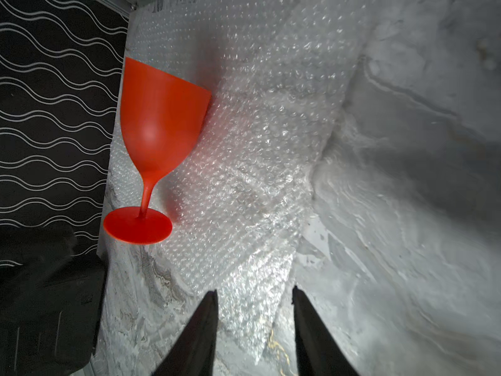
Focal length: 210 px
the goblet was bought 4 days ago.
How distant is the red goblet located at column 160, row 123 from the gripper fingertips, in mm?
170 mm
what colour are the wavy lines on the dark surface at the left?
the wavy lines are white or light grey.
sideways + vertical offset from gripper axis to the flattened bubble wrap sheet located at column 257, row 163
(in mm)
left 2 mm; up 18 mm
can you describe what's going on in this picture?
a red goblet is on a sheet of bubble wrap, which is spread over a grey marbled surface. there's a dark area with wavy lines on the left, and two black gripper fingers poke in at the bottom.
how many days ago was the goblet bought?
4 days ago
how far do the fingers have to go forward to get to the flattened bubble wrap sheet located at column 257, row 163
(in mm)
120 mm
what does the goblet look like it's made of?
it looks like it's made of plastic.
